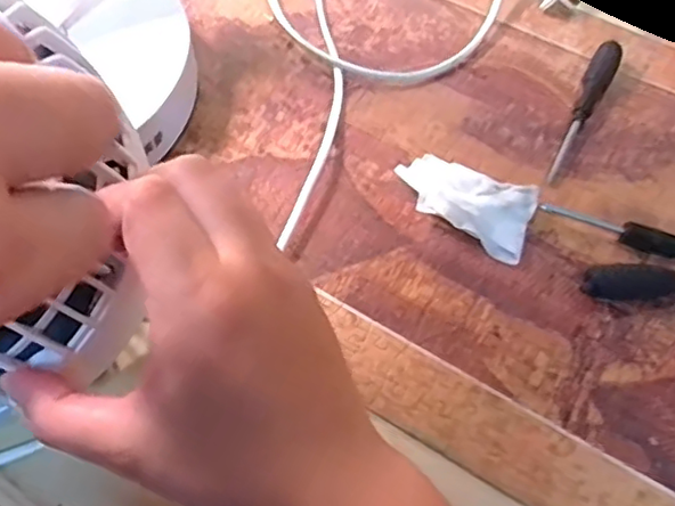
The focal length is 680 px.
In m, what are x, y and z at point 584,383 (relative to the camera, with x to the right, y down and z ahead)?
(0.121, 0.064, 0.338)

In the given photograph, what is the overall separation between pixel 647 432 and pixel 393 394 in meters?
0.120

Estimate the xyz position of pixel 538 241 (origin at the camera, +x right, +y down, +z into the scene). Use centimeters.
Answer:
(11.2, -0.7, 38.3)

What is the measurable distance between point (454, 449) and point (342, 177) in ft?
0.545

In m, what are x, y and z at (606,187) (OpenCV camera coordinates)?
(0.157, -0.038, 0.405)

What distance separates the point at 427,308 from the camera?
13.94 inches

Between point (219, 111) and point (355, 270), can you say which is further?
point (219, 111)

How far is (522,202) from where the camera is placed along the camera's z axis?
38.0cm

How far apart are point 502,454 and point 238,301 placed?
0.180m

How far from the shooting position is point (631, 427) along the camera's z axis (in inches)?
12.88

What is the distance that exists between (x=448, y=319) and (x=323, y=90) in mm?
174

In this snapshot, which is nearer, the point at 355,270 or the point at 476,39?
the point at 355,270

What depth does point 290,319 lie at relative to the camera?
201mm

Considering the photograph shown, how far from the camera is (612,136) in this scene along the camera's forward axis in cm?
43.0

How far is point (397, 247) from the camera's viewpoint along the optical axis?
0.373 meters

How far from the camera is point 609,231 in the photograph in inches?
15.16

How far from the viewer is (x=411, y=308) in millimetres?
353

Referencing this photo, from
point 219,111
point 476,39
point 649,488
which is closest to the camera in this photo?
point 649,488

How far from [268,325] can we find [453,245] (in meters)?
0.202

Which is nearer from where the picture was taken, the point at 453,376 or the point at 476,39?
the point at 453,376

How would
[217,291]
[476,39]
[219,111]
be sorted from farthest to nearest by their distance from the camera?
[476,39]
[219,111]
[217,291]

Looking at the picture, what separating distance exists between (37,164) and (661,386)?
12.57 inches

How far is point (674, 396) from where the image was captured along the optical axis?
1.108ft
